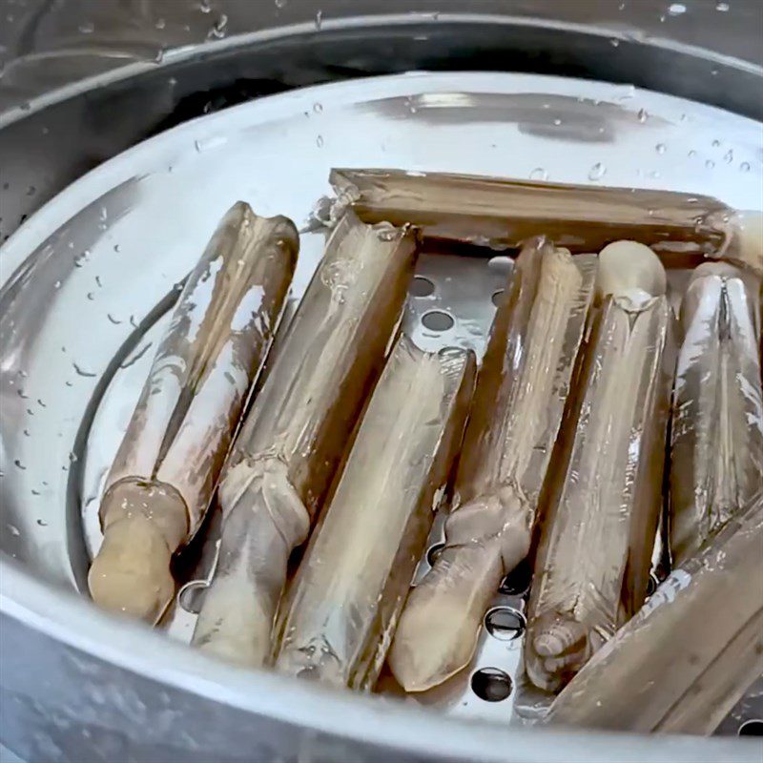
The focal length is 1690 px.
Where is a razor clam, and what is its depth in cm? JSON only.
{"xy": [300, 428], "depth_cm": 49.5}
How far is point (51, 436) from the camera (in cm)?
54.4
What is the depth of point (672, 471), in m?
0.508
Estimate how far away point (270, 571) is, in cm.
46.9
